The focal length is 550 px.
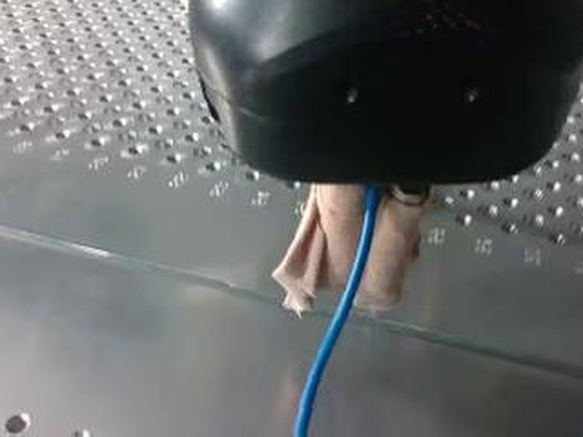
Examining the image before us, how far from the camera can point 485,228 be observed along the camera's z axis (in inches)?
9.33

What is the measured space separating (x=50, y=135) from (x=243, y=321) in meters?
0.16

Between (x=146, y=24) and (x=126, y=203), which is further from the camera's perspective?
(x=146, y=24)

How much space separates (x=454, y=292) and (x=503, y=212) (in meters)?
0.06

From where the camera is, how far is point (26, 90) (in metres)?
0.32

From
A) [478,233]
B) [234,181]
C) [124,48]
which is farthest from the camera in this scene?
[124,48]

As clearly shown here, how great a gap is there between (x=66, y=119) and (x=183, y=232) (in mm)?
114

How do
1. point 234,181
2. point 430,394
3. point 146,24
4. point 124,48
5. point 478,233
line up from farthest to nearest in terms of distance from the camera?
point 146,24 > point 124,48 > point 234,181 > point 478,233 > point 430,394

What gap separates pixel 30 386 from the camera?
17.5cm

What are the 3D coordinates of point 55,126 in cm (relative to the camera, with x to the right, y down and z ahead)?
(-11.8, -4.6, 29.1)

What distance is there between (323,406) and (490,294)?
82 millimetres

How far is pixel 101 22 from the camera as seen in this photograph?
0.40 meters

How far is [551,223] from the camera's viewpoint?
24.0 cm

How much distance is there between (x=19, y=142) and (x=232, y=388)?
0.18m

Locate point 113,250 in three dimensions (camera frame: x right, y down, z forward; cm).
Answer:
(-6.9, 1.3, 22.2)

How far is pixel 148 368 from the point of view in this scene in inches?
7.07

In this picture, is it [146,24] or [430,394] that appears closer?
[430,394]

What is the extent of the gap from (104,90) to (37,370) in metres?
0.19

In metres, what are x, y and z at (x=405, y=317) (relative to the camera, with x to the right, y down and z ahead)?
(0.041, 0.036, 0.198)

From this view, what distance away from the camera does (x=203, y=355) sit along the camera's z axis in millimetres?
184

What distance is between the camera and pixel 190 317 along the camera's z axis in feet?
0.64

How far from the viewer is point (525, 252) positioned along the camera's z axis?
0.23m

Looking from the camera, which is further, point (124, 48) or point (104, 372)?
point (124, 48)
